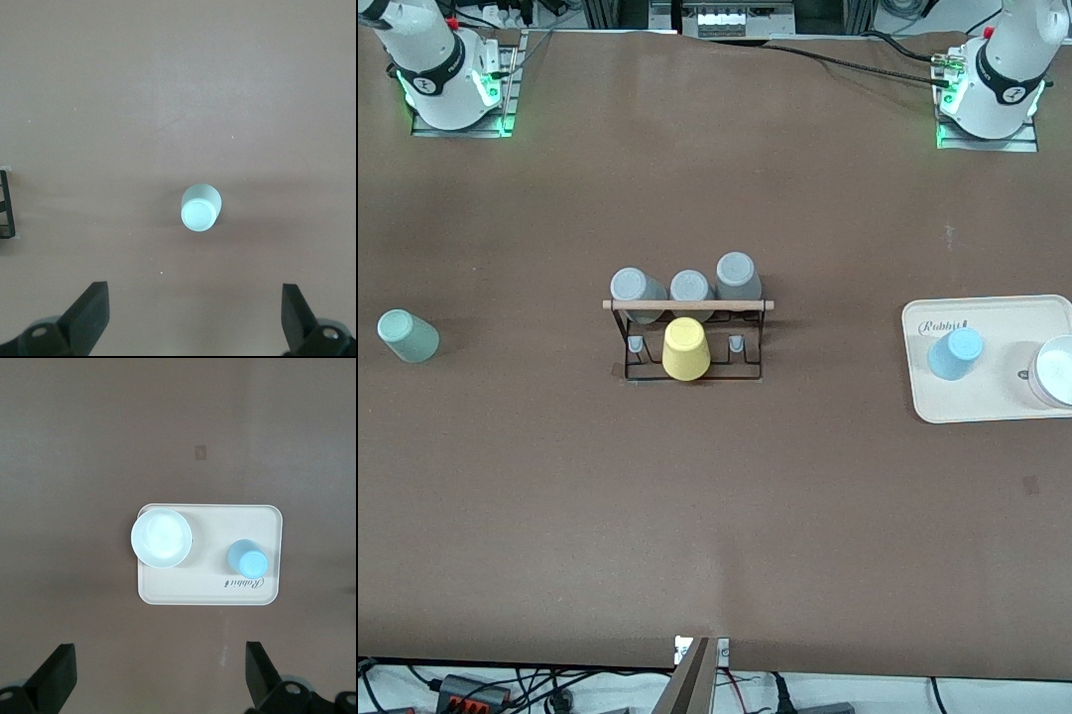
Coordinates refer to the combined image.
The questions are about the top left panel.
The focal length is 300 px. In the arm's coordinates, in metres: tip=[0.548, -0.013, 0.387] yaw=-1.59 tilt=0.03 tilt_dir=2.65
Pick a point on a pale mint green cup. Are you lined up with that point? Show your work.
Pale mint green cup: at (200, 207)
Going straight down, the gripper lands at: (213, 185)
Error right in the image ≈ -0.019 m
Error up in the image ≈ -0.021 m
Image right, in the arm's axes = (cos(yaw), sin(yaw)) = (cos(-1.59), sin(-1.59)) = (-0.019, -1.000)
Image up, in the arm's axes = (-sin(yaw), cos(yaw)) = (1.000, -0.019)
Move = error right × image right + error up × image up = -0.019 × (-0.019, -1.000) + (-0.021) × (1.000, -0.019) = (-0.021, 0.019) m
Goal = tip + move = (0.548, -0.013) + (-0.021, 0.019) = (0.527, 0.006) m
Distance to move = √((-0.021)² + 0.019²) = 0.028 m
Lined up (within 0.02 m)? 0.028 ≥ 0.02, so no
